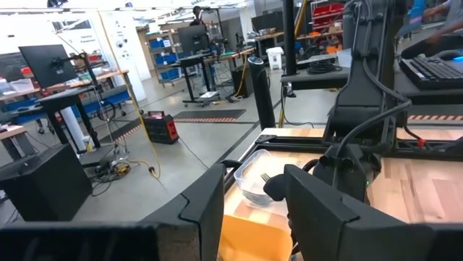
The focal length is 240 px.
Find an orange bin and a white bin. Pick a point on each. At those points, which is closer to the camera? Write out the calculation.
Orange bin: at (255, 241), depth ≈ 40.0 cm
White bin: at (275, 51), depth ≈ 583.8 cm
Comparison: 40.0 < 583.8
Closer to the camera: orange bin
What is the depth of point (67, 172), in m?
2.154
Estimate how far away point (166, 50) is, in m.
5.852
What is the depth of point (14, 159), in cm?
240.1
